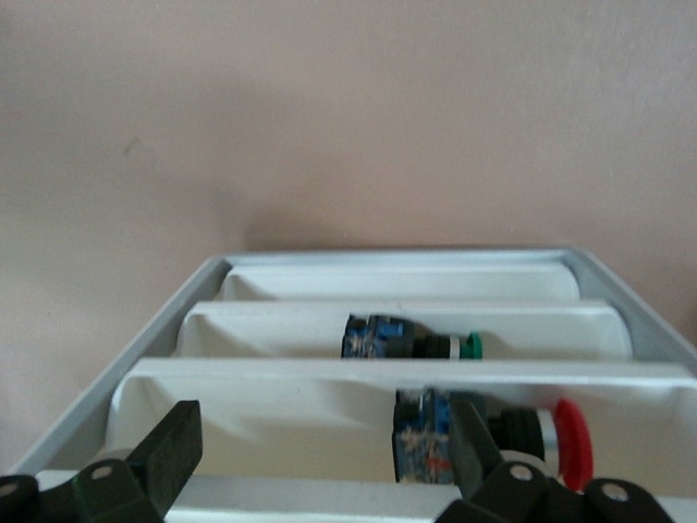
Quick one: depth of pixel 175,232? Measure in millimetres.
348
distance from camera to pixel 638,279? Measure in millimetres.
311
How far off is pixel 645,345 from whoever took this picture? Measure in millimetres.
209
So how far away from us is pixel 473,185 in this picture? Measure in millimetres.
299
